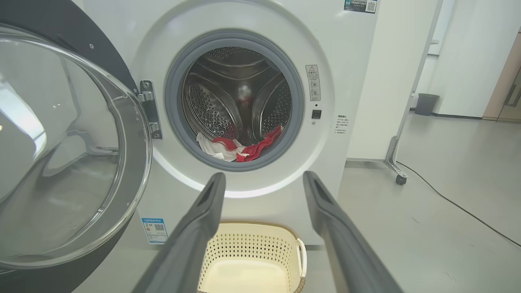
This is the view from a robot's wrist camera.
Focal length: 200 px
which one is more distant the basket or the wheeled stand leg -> It would be the wheeled stand leg.
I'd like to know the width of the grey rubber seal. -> I'd say 12.7 inches.
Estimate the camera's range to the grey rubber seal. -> The grey rubber seal sits about 16.2 inches away.
